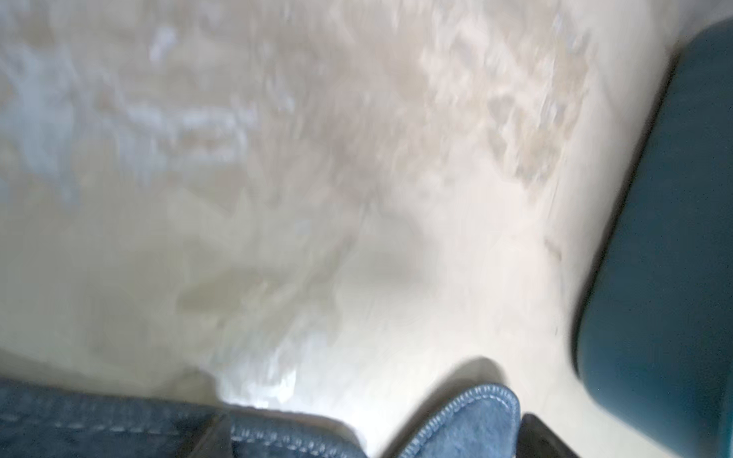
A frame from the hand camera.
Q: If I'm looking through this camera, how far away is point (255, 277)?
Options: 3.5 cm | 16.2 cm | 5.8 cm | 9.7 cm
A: 9.7 cm
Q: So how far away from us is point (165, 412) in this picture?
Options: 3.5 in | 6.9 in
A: 3.5 in
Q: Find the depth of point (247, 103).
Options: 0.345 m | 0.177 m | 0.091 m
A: 0.091 m
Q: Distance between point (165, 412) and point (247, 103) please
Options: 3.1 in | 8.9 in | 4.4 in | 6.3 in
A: 3.1 in
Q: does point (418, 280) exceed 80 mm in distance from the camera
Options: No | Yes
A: Yes
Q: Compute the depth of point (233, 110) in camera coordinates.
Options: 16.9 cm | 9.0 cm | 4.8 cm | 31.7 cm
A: 9.0 cm
